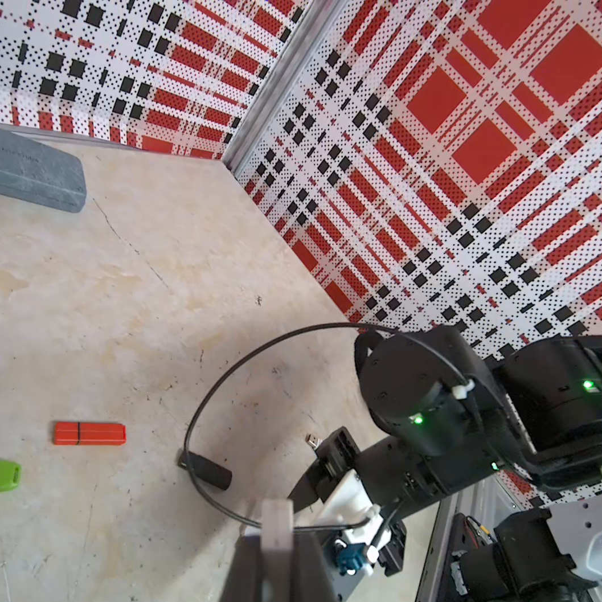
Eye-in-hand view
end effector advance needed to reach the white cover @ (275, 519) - 5 mm.
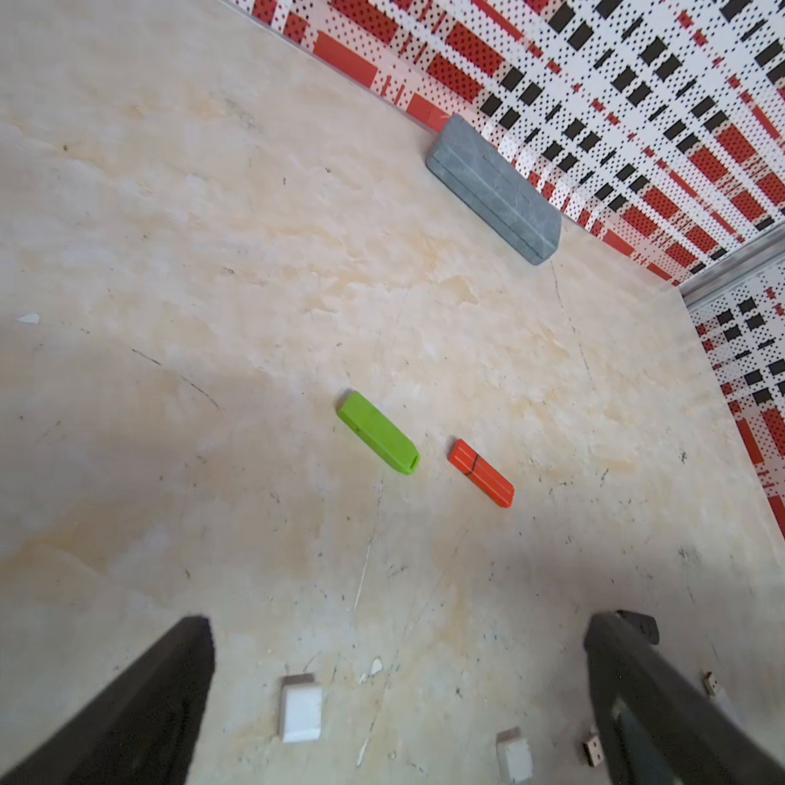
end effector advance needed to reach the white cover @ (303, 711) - 49 mm.
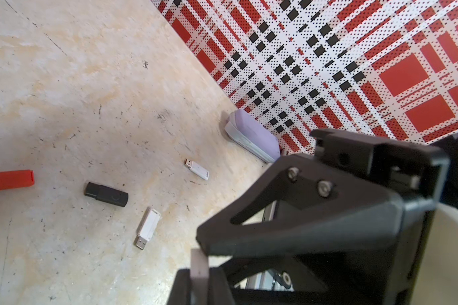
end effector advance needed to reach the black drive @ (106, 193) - 176 mm.
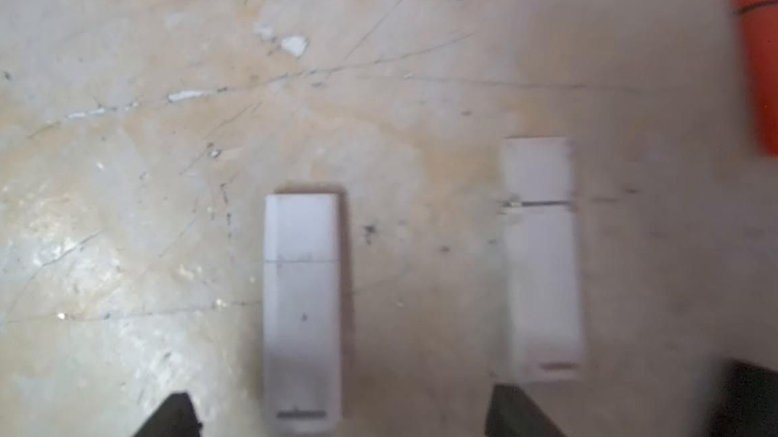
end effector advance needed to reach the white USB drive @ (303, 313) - 30 mm.
